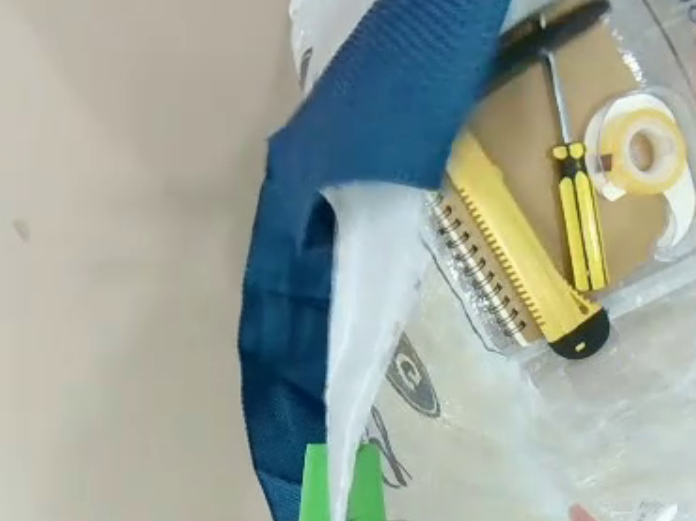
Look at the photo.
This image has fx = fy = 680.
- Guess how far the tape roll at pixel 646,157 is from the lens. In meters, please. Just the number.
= 0.368
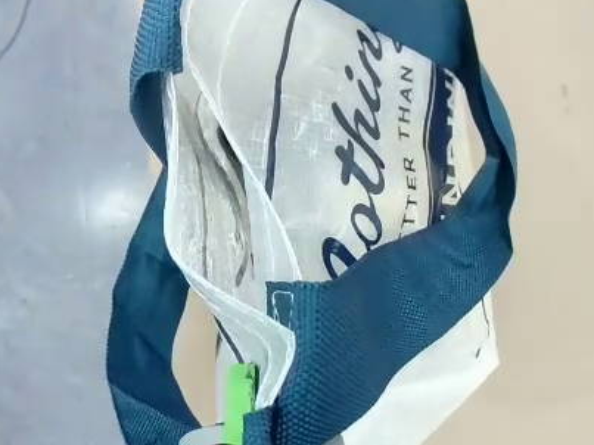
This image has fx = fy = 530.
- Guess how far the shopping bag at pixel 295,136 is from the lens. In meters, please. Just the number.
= 0.161
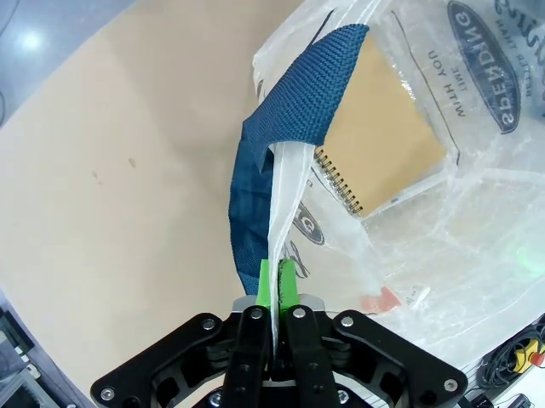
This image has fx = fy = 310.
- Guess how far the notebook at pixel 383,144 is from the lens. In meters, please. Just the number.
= 0.348
